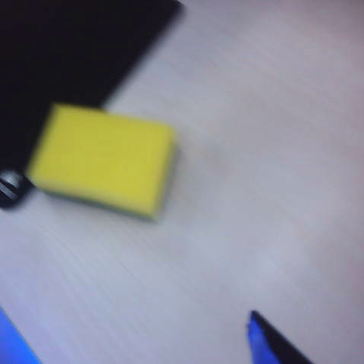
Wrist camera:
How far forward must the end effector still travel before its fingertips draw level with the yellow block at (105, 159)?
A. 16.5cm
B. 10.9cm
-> A
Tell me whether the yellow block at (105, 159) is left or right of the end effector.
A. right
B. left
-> B
